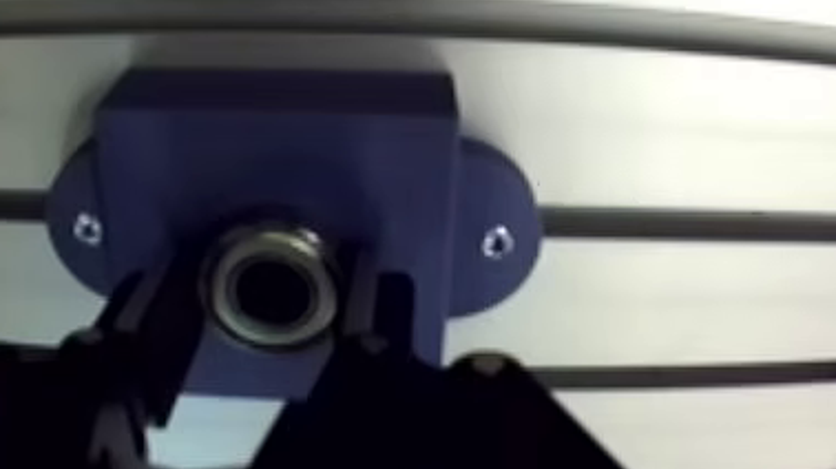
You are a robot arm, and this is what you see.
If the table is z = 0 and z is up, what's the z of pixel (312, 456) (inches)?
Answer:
4.1
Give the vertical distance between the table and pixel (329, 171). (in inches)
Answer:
1.0
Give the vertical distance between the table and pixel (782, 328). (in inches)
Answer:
0.0
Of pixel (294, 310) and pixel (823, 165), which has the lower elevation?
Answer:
pixel (823, 165)
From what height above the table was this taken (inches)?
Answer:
7.0
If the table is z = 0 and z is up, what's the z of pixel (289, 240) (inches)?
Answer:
1.2
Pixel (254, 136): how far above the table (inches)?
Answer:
1.0
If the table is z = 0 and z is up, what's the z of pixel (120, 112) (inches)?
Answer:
1.0
